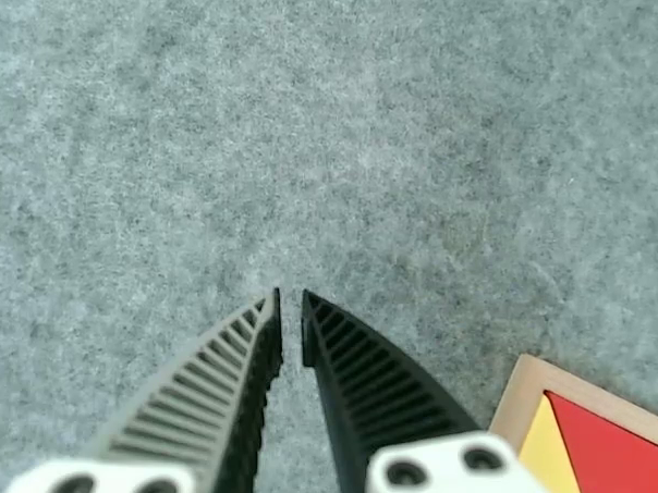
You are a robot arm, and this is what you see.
Relative to the camera, is the spot at pixel 117,479 farther off than the spot at pixel 258,84? Yes or no?
=> no
Relative to the camera, is the spot at pixel 642,257 farther off than the spot at pixel 143,330? Yes or no?
=> yes
Let me know the depth of the spot at pixel 421,34. Roughly is fine. Reply in plain English.
=> Its depth is about 193 mm.
Say whether the spot at pixel 185,70 is located less than 78 mm from the camera that shot this. Yes or no?
=> no
